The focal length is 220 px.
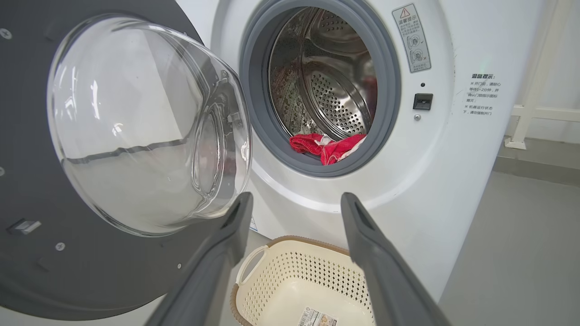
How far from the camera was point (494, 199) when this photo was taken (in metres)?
0.70

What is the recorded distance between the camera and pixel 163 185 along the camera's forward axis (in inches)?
10.05

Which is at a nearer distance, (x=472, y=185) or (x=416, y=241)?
(x=472, y=185)

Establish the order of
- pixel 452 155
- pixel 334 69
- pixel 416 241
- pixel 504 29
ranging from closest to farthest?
1. pixel 504 29
2. pixel 452 155
3. pixel 416 241
4. pixel 334 69

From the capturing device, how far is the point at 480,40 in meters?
0.22

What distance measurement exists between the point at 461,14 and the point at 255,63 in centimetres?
34.7

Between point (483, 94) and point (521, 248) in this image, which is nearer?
point (483, 94)

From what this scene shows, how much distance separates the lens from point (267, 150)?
53.1cm

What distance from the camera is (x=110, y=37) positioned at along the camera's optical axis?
0.21 m

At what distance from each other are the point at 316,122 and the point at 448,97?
49.2cm

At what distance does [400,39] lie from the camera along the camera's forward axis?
0.28 m

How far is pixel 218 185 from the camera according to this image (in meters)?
0.32

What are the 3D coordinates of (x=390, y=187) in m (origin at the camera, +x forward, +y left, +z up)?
(0.377, -0.173, -0.046)

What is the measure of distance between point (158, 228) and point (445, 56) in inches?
15.90

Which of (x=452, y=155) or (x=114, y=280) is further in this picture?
(x=452, y=155)

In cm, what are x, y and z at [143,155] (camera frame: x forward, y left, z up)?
(23.4, 15.5, 0.5)

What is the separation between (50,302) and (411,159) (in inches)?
17.17

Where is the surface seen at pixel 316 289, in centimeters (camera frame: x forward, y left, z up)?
(53.6, -6.8, -31.5)

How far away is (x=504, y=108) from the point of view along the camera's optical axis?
0.771ft

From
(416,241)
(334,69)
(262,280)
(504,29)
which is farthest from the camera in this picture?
(334,69)

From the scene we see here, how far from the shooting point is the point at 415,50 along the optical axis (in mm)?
275

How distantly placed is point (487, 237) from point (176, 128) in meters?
0.79

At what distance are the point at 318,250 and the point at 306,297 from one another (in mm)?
127
